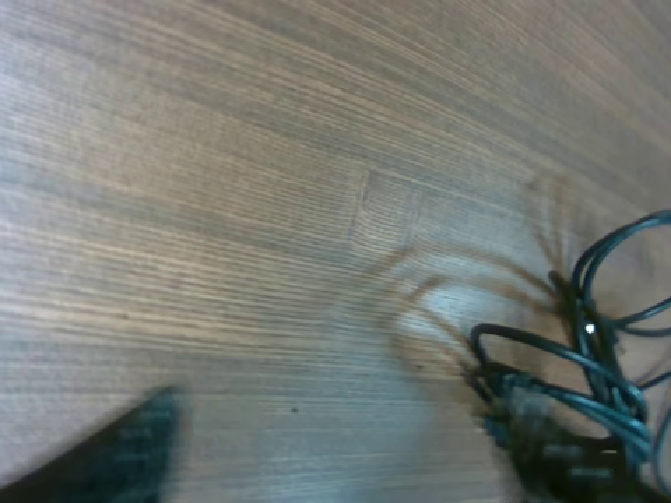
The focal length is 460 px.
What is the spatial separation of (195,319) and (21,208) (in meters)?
0.07

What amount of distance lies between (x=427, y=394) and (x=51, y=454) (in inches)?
7.28

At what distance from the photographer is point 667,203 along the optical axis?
1.225ft

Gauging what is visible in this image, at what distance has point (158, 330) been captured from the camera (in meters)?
0.19

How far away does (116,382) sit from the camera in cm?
18.2

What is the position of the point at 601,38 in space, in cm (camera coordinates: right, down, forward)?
(18.5, -14.8, 30.8)

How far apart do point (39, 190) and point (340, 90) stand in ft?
0.43

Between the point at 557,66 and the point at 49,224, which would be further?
the point at 557,66

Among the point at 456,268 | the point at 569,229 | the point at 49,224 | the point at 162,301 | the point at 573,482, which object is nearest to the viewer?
the point at 573,482

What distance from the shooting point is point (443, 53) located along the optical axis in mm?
243

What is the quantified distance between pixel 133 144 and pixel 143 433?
0.427ft

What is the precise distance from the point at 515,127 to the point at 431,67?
0.07 meters

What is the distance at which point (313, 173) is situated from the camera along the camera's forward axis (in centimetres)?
21.4

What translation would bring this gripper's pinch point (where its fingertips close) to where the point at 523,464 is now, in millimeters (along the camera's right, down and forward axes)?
(34, 6, -11)

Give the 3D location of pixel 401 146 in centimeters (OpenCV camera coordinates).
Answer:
(3.5, -5.5, 23.7)

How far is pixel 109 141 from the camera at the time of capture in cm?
17.3

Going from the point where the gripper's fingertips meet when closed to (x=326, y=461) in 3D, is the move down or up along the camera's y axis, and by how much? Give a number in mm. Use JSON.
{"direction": "down", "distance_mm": 75}

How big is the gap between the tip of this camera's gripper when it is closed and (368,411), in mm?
158

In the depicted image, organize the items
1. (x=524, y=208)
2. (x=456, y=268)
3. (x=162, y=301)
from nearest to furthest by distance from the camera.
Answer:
(x=162, y=301), (x=456, y=268), (x=524, y=208)

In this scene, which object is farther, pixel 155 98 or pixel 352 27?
pixel 352 27

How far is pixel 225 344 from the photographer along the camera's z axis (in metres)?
0.20

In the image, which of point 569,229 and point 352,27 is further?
point 569,229

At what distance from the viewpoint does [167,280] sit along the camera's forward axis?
7.38 inches

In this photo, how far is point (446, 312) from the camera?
0.866 feet

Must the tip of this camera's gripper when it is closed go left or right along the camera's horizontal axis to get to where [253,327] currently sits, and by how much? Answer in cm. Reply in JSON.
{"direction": "left", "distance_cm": 3.9}

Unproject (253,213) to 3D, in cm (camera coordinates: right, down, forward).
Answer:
(-3.6, -1.7, 20.2)

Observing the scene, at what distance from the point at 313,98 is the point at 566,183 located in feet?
0.64
